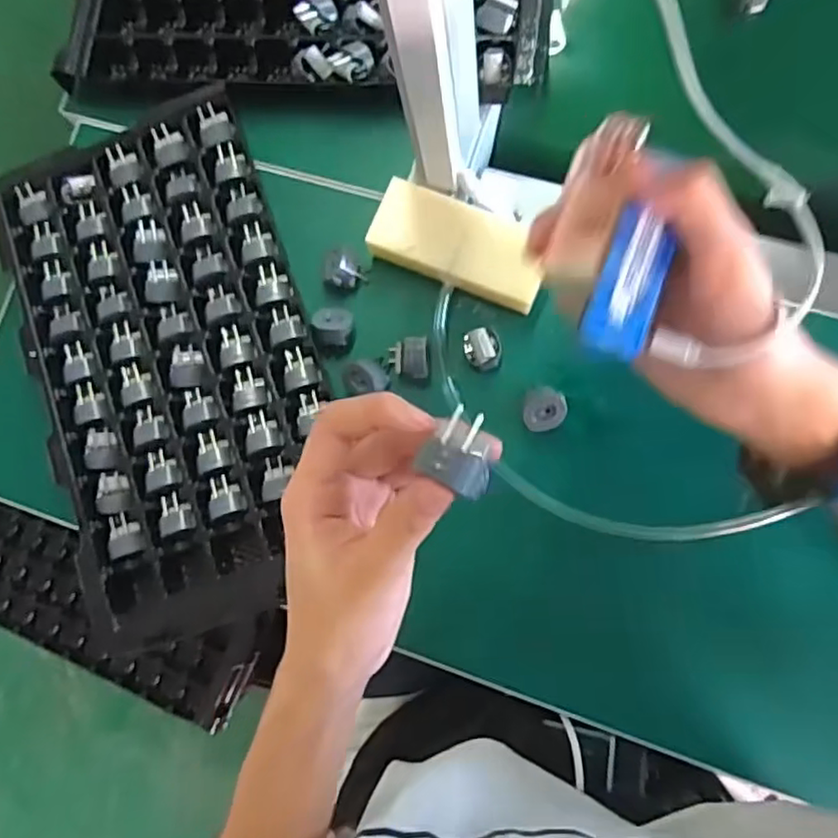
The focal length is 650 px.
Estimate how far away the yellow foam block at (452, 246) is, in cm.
44.2
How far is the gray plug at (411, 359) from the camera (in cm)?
44.1
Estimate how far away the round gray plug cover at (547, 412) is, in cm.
43.2
